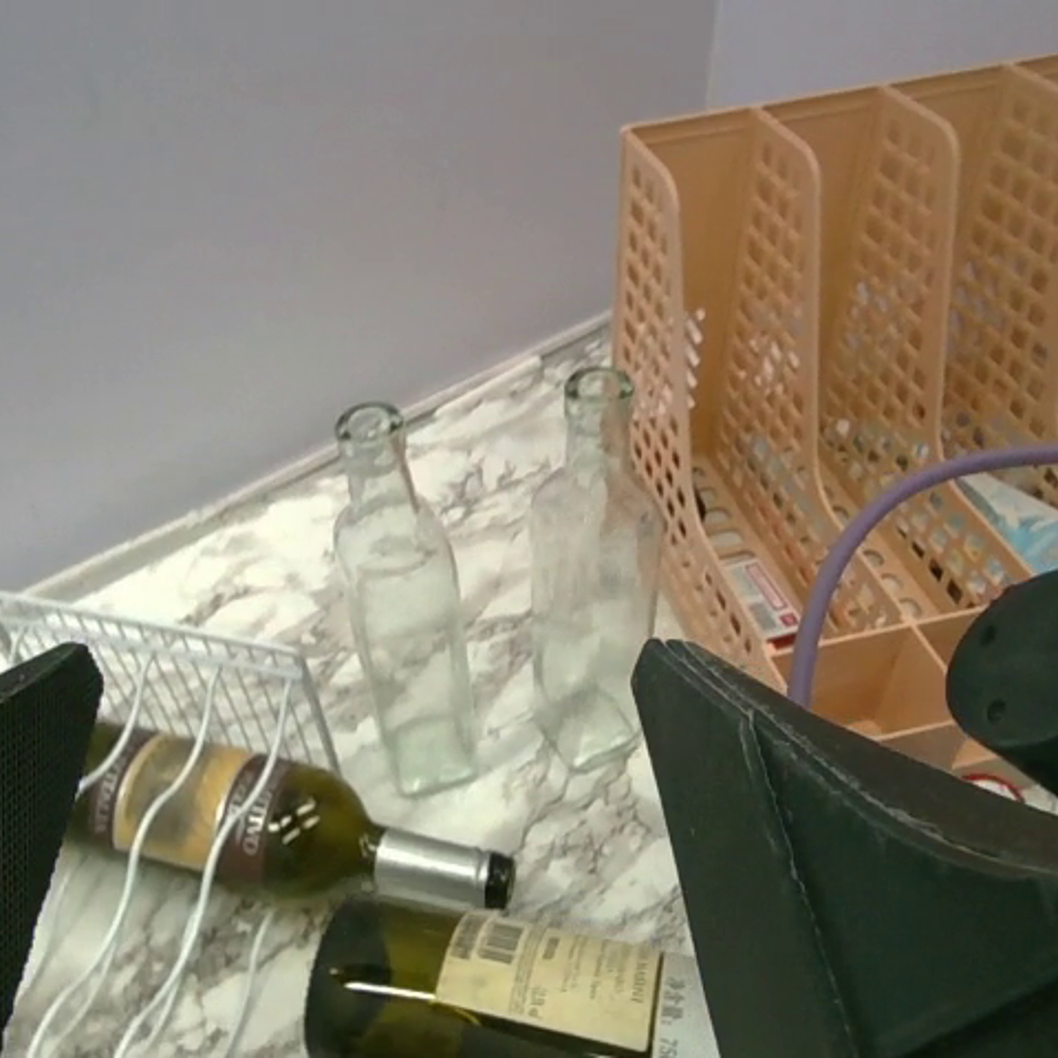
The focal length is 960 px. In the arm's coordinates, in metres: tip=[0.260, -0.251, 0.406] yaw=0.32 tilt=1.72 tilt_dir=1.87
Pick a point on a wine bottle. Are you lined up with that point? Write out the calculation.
Wine bottle: at (435, 981)
Where the gripper would land if lowered vertically: below the picture
Gap right in the picture ≈ -0.008 m
Gap up in the picture ≈ 0.059 m
Picture right, in the arm's axes = (cos(yaw), sin(yaw)) = (cos(0.32), sin(0.32)) = (0.949, 0.315)
Picture up, in the arm's axes = (-sin(yaw), cos(yaw)) = (-0.315, 0.949)
Move = gap right × picture right + gap up × picture up = -0.008 × (0.949, 0.315) + 0.059 × (-0.315, 0.949) = (-0.026, 0.053) m
New position = tip + move = (0.260, -0.251) + (-0.026, 0.053) = (0.234, -0.198) m
Length of the move = √((-0.026)² + 0.053²) = 0.059 m
Lined up (within 0.02 m)? 0.059 ≥ 0.02, so no
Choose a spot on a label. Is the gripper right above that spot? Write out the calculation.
Label: at (148, 761)
Where the gripper would land if lowered vertically: below the picture
Gap right in the picture ≈ -0.161 m
Gap up in the picture ≈ 0.207 m
Picture right, in the arm's axes = (cos(yaw), sin(yaw)) = (cos(0.32), sin(0.32)) = (0.949, 0.315)
Picture up, in the arm's axes = (-sin(yaw), cos(yaw)) = (-0.315, 0.949)
Move = gap right × picture right + gap up × picture up = -0.161 × (0.949, 0.315) + 0.207 × (-0.315, 0.949) = (-0.218, 0.146) m
New position = tip + move = (0.260, -0.251) + (-0.218, 0.146) = (0.042, -0.105) m
Length of the move = √((-0.218)² + 0.146²) = 0.262 m
Lined up (within 0.02 m)? 0.262 ≥ 0.02, so no
